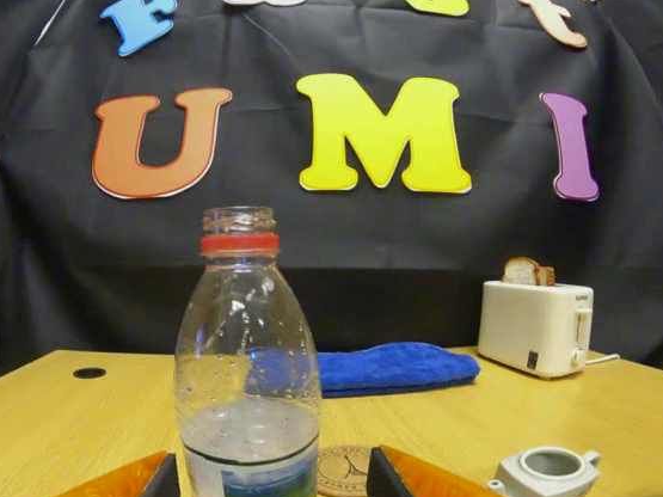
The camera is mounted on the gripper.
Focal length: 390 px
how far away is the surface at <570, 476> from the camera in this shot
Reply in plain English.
Approximately 0.145 meters.
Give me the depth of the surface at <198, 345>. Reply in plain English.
Close to 0.118 meters.
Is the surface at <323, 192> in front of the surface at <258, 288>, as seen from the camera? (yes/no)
No.
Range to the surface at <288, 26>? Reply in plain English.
Maybe 0.737 meters.
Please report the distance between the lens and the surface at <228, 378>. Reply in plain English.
That's 0.115 meters.
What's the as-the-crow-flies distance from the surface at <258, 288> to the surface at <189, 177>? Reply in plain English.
Straight line: 0.599 meters.
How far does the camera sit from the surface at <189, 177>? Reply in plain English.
About 0.653 meters.
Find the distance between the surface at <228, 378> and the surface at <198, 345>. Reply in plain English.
It comes to 0.016 meters.
